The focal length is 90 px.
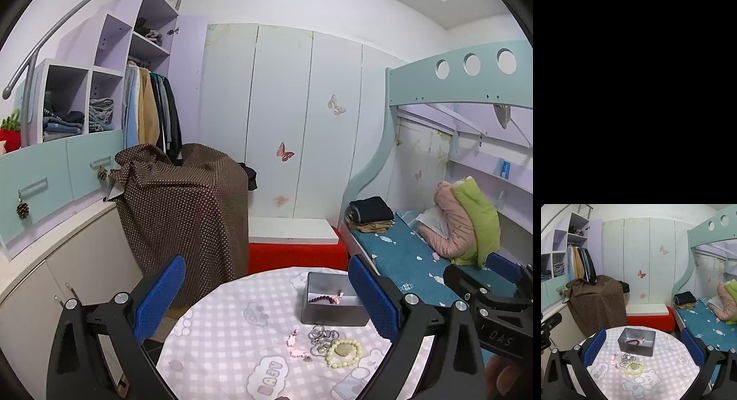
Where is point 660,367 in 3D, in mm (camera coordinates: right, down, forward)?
(78, 245, 279)

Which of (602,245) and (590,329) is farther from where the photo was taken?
(602,245)

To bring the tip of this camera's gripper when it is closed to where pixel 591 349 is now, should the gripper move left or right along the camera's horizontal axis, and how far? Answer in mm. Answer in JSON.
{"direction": "left", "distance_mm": 52}

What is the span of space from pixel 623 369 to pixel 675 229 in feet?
5.524

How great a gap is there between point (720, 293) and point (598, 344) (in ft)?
4.871

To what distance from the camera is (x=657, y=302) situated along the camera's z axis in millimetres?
1539

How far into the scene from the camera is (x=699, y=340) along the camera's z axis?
0.071 m

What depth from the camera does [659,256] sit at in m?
1.249

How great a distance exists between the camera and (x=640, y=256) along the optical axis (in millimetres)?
1269

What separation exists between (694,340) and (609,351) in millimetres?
392

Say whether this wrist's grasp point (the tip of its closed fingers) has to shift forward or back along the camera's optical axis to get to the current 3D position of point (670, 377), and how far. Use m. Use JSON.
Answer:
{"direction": "forward", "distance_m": 0.102}

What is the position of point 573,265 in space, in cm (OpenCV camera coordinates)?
(-77.9, -43.0, 84.3)

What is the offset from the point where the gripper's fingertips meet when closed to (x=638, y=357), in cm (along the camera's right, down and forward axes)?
(-1.3, 19.1, 20.4)

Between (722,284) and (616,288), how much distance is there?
1.435m

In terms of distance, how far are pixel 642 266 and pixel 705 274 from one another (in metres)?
1.081

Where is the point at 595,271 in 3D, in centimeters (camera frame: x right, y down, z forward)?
(-68.2, -47.8, 130.4)

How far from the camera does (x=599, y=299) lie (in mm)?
732

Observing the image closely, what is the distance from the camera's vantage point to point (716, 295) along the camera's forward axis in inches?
40.90

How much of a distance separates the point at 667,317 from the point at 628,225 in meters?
1.510

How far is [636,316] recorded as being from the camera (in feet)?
4.225

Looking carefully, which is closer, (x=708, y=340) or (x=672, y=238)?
(x=708, y=340)

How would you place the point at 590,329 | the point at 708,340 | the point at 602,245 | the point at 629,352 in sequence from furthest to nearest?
the point at 602,245, the point at 590,329, the point at 708,340, the point at 629,352

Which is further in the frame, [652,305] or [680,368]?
[652,305]

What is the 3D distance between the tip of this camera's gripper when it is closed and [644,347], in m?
0.226

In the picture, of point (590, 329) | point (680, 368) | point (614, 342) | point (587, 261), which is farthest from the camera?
point (587, 261)

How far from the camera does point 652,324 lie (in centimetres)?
129.0

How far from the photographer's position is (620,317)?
3.469 ft
